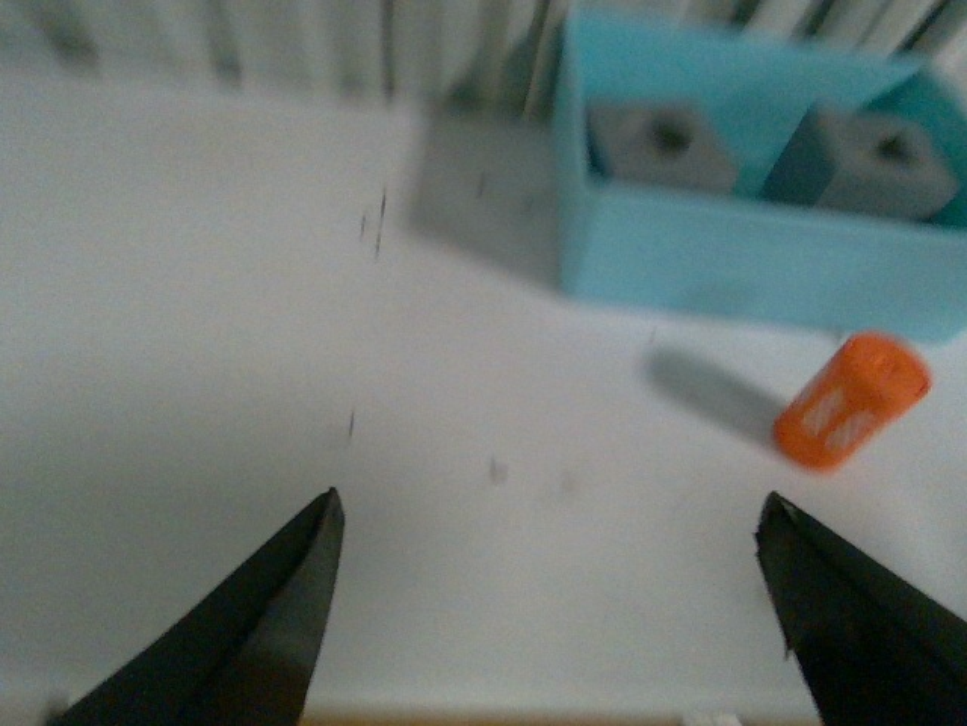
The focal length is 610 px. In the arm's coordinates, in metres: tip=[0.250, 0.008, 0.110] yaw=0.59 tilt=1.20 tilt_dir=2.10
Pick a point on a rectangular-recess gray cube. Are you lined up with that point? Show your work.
Rectangular-recess gray cube: pixel (848, 162)
Where the gripper would land, going straight down: (419, 712)
Gap right in the picture ≈ 0.266 m
Gap up in the picture ≈ 0.330 m
Picture right, in the arm's axes = (cos(yaw), sin(yaw)) = (cos(0.59), sin(0.59)) = (0.831, 0.556)
Picture up, in the arm's axes = (-sin(yaw), cos(yaw)) = (-0.556, 0.831)
Move = gap right × picture right + gap up × picture up = 0.266 × (0.831, 0.556) + 0.330 × (-0.556, 0.831) = (0.038, 0.422) m
New position = tip + move = (0.250, 0.008) + (0.038, 0.422) = (0.288, 0.430) m
Length of the move = √(0.038² + 0.422²) = 0.424 m
Lined up (within 0.02 m)? 0.424 ≥ 0.02, so no
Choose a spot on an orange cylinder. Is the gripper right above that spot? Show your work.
Orange cylinder: pixel (874, 378)
Where the gripper would land, going straight down: (419, 712)
Gap right in the picture ≈ 0.213 m
Gap up in the picture ≈ 0.142 m
Picture right, in the arm's axes = (cos(yaw), sin(yaw)) = (cos(0.59), sin(0.59)) = (0.831, 0.556)
Picture up, in the arm's axes = (-sin(yaw), cos(yaw)) = (-0.556, 0.831)
Move = gap right × picture right + gap up × picture up = 0.213 × (0.831, 0.556) + 0.142 × (-0.556, 0.831) = (0.098, 0.236) m
New position = tip + move = (0.250, 0.008) + (0.098, 0.236) = (0.348, 0.244) m
Length of the move = √(0.098² + 0.236²) = 0.256 m
Lined up (within 0.02 m)? 0.256 ≥ 0.02, so no
